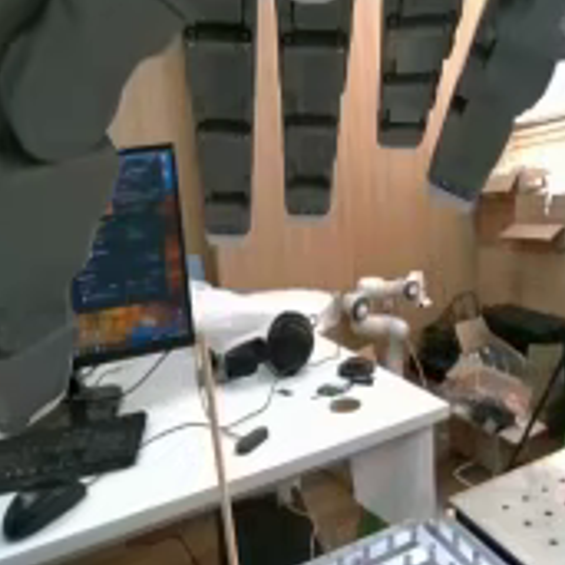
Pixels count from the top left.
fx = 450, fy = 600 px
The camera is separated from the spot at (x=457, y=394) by 205 centimetres.
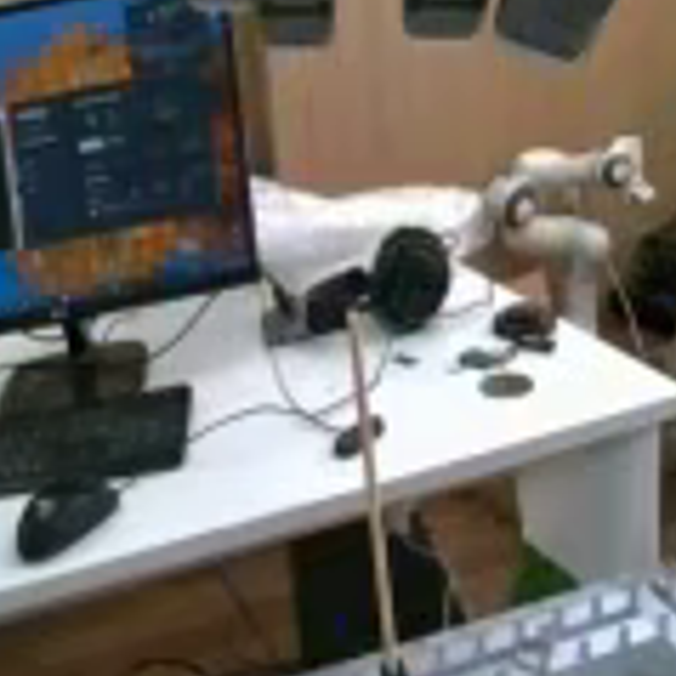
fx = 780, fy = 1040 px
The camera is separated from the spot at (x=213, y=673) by 177 centimetres.
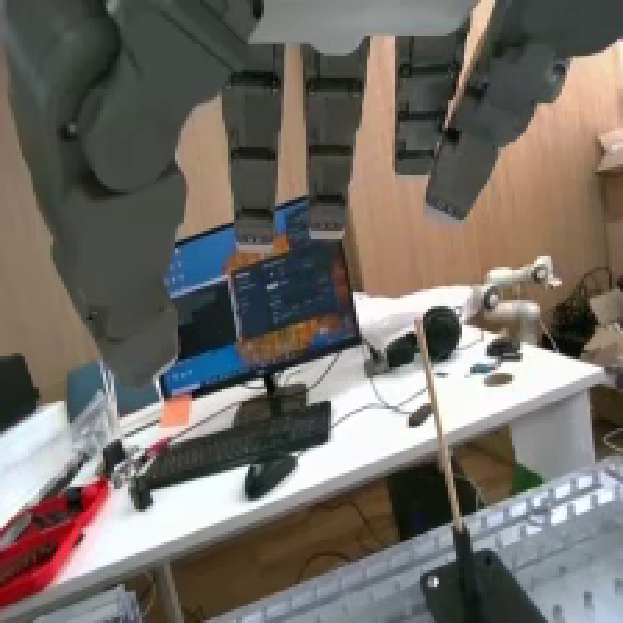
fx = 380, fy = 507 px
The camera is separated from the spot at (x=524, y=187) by 268 centimetres.
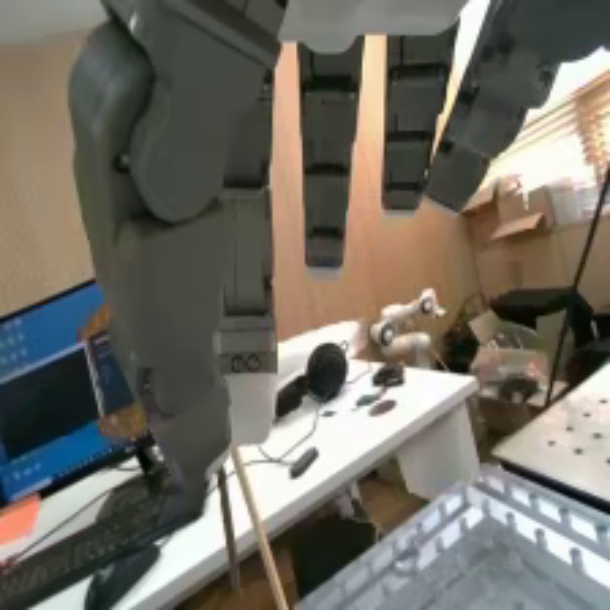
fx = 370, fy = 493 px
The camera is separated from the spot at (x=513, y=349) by 205 centimetres.
